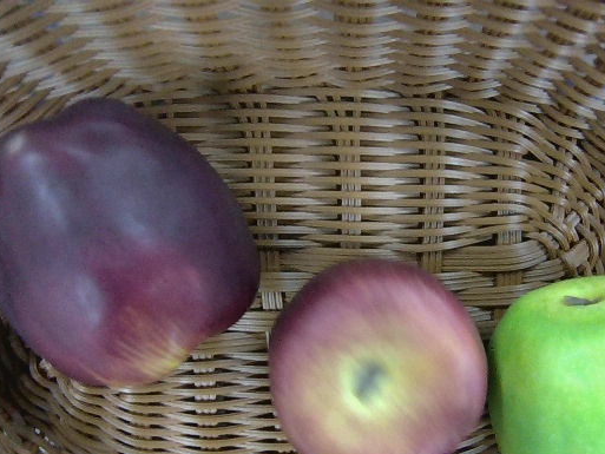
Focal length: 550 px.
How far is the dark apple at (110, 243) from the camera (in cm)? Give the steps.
True size ≈ 8.0 cm
Opposite edges: (48, 118), (174, 370)
Size in pixels = √((174 - 48)² + (370 - 118)²) = 282 px
Distance from the camera = focal length × true size / size in pixels = 550 × 8.0 / 282 = 15.6 cm
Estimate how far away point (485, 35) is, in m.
0.189
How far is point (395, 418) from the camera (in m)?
0.166
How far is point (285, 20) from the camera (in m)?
0.182
